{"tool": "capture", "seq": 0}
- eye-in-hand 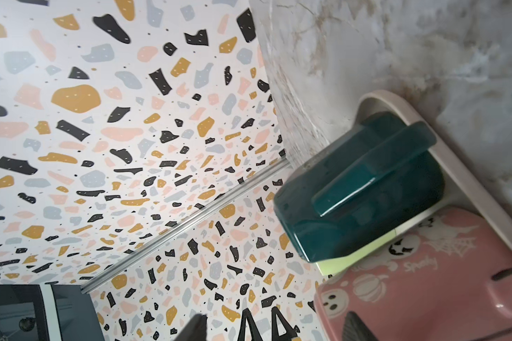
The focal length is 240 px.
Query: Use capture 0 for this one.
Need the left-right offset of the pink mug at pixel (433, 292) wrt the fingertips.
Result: 91 mm to the right
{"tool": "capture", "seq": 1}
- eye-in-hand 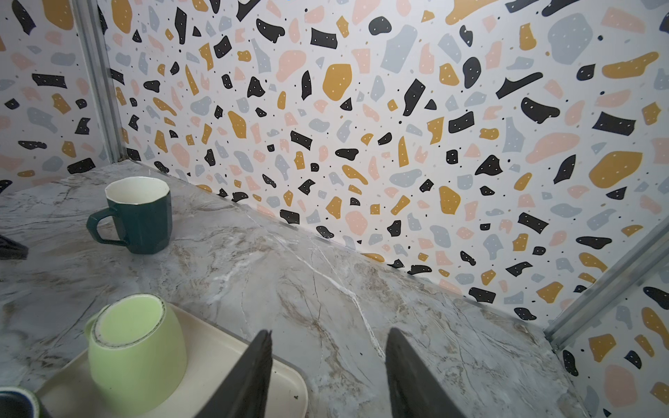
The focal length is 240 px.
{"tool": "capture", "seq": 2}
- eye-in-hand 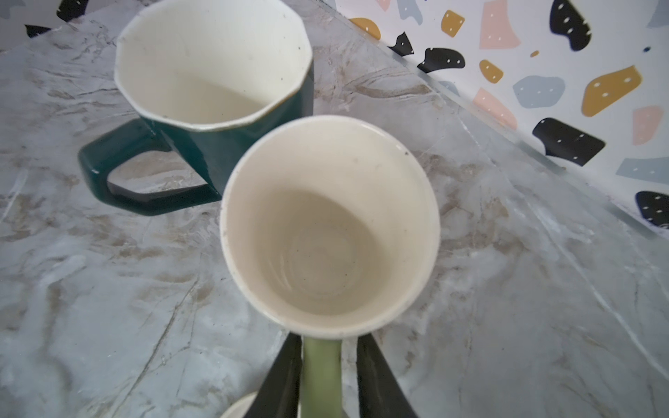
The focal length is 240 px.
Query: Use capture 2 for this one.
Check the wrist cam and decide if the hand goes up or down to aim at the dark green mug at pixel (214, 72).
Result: up
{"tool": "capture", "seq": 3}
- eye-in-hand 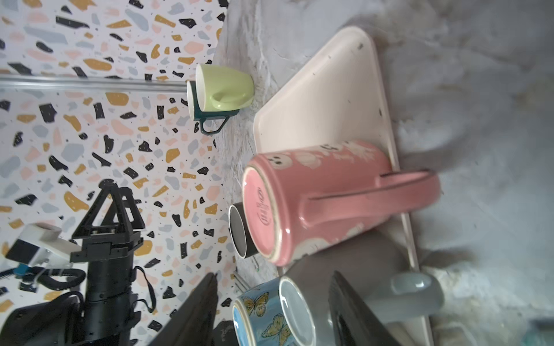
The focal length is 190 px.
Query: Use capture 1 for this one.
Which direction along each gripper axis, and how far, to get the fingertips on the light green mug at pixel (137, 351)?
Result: 179 mm to the left / 127 mm down / 81 mm forward
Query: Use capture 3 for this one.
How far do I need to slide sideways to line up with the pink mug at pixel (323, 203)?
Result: 34 mm to the right
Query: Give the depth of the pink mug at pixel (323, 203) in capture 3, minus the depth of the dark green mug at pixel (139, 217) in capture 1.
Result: -245 mm
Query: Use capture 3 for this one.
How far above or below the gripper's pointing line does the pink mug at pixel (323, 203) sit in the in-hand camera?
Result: 14 mm up
